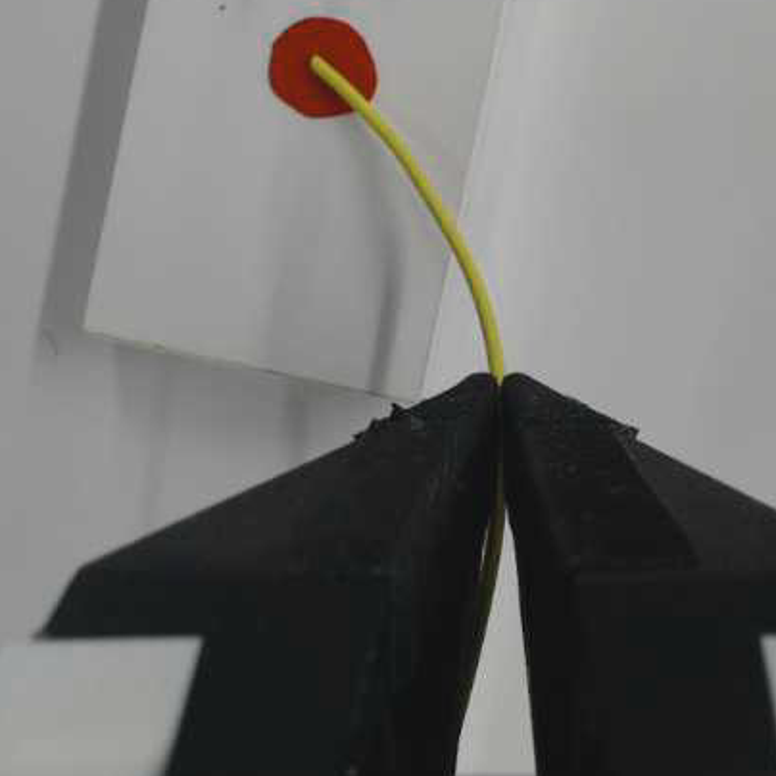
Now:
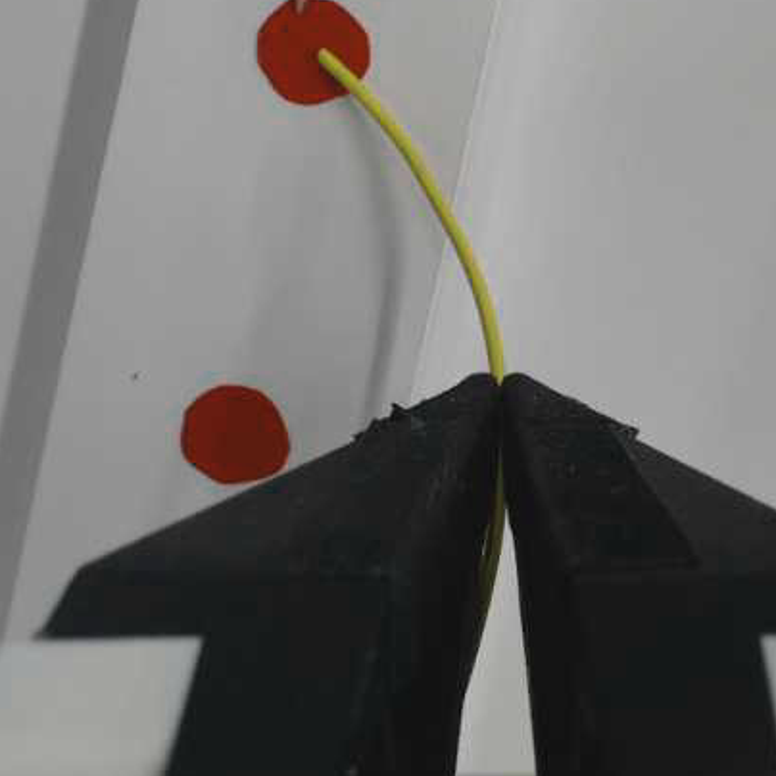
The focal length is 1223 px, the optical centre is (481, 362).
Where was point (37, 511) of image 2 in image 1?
[125, 147]
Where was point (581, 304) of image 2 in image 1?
out of view
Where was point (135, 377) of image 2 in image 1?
[222, 10]
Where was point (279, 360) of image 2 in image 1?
out of view
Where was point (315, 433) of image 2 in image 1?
[402, 67]
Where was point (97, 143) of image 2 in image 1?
out of view
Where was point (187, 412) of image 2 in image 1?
[274, 45]
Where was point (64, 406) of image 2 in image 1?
[152, 39]
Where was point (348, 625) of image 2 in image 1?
on the gripper
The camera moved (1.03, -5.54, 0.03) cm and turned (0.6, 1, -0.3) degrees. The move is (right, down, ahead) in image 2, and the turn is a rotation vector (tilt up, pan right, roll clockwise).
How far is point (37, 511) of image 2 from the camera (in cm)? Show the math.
Same point in image 1: (125, 147)
Lens distortion: small
With the camera's turn undone = (125, 147) rotated by (-0.6, -1, 0.3) degrees = (103, 157)
Parallax in y = 157 − 511 = -354 px
Pixels from centre = 157 − 362 = -205 px
Depth = (focal length × move down − pixels from centre × move ahead) / parallax = (1223 × (-5.54) − (-205) × 0.03) / (-354) = (-6775.42 − (-6.15)) / (-354) = -6769.27 / (-354) = 19.1 cm
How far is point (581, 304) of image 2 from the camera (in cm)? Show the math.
Same point in image 1: out of view, so can't triangulate
Depth ≈ 21.7 cm
